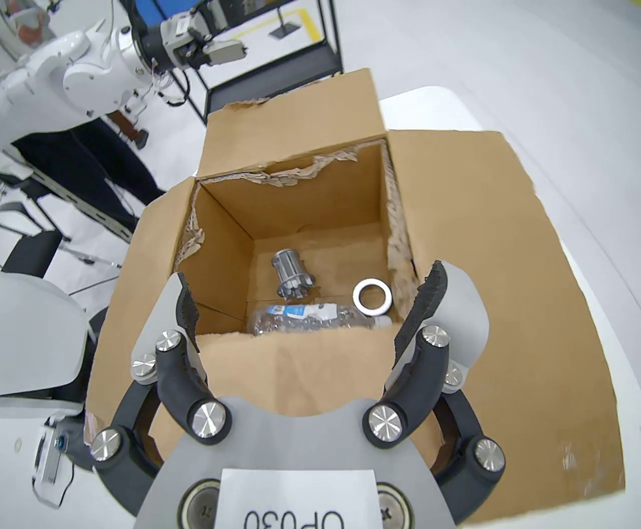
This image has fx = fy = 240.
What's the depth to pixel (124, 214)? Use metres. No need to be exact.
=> From where the picture was taken, pixel (124, 214) is about 1.01m away.
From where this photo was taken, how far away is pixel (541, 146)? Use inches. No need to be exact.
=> Relative to the camera, pixel (541, 146) sits at a depth of 39in.
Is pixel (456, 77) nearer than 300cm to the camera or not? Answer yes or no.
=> Yes
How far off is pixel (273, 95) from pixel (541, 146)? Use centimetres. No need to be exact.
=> The real-world distance between pixel (541, 146) and pixel (273, 95) is approximately 130cm.
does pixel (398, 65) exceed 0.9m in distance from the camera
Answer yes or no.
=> Yes
